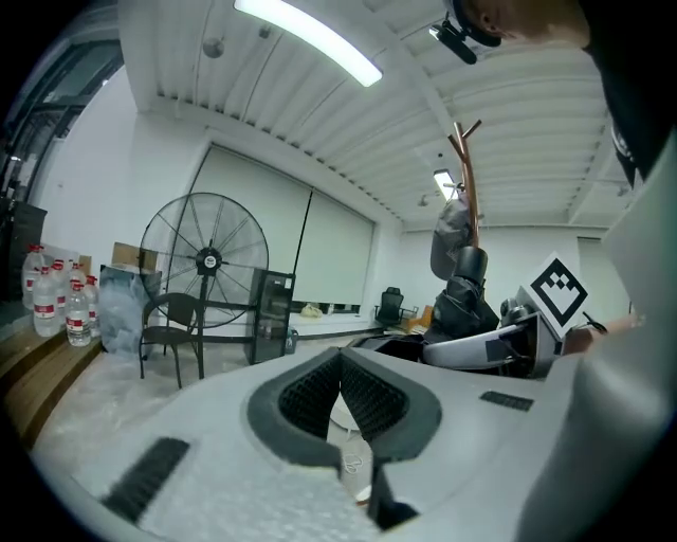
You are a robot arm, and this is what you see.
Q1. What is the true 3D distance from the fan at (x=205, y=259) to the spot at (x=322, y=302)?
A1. about 2.31 meters

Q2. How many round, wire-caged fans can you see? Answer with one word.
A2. One

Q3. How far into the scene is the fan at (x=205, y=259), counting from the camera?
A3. about 0.77 meters

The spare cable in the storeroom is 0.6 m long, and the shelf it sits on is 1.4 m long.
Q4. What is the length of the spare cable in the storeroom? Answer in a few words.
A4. 0.6 m long

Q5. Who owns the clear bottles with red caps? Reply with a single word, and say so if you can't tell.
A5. Unknown

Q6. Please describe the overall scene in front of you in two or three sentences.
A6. I'm in a white-walled room with a ribbed white ceiling and bright lights, and a dark gripper is in the foreground. On the left are clear bottles with red caps, a dark chair and a large round fan, while on the right there is a wooden coat rack with dark items hanging on it and a white sign with a black pixelated design. Part of a person is visible at the upper right.

